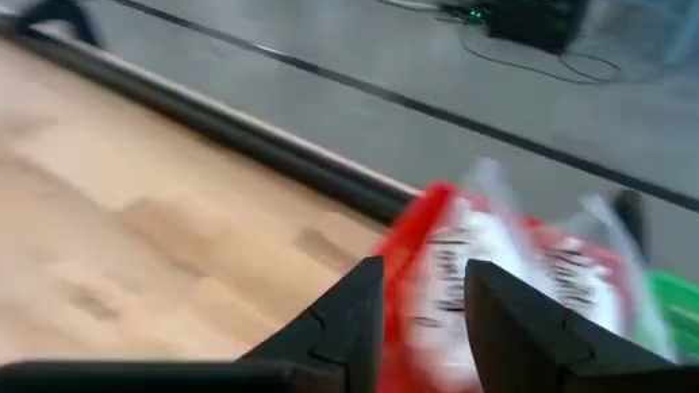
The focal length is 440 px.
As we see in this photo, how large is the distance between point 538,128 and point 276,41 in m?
1.529

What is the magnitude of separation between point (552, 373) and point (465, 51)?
2.642 meters

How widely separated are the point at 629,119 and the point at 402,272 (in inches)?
86.32

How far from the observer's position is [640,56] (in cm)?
243.6

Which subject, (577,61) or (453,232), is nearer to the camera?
(453,232)

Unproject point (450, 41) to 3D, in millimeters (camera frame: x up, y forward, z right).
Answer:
(926, 2582, 606)

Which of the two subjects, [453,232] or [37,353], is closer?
[453,232]

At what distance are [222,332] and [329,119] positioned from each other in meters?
1.772

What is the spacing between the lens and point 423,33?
2661 mm

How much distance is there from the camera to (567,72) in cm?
229.4

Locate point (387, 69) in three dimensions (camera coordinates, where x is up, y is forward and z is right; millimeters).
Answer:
(672, 2322, 204)

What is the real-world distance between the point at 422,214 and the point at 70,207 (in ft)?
0.808

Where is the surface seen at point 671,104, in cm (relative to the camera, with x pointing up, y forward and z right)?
(45.6, 205.1, 159.2)

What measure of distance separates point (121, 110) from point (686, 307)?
0.440m

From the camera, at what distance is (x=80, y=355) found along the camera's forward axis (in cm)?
23.8

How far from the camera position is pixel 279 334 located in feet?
0.221

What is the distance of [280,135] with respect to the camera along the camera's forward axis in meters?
0.350

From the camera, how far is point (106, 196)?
0.325 meters

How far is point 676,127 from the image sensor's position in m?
1.903

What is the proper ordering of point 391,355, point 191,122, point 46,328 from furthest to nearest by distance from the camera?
point 191,122 → point 46,328 → point 391,355

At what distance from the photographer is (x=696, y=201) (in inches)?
60.55

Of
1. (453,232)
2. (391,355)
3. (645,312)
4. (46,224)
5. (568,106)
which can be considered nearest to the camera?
(645,312)

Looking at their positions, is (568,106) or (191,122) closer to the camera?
(191,122)
